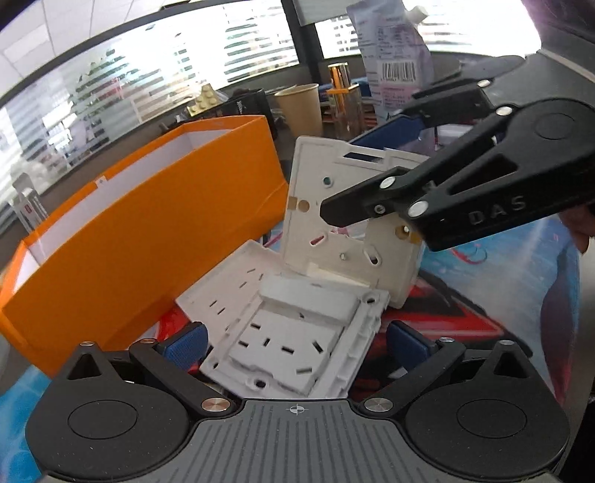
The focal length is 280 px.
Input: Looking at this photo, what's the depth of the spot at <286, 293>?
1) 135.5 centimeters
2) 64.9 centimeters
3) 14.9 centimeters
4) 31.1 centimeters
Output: 3)
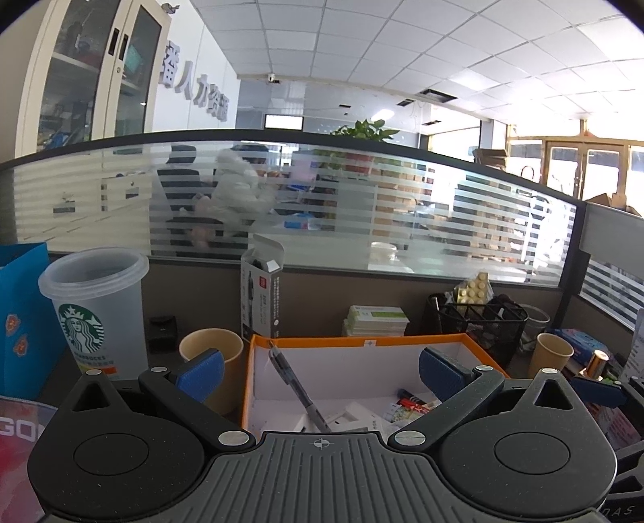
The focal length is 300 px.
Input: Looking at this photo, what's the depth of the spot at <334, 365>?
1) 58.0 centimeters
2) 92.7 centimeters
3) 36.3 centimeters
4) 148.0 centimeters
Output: 3)
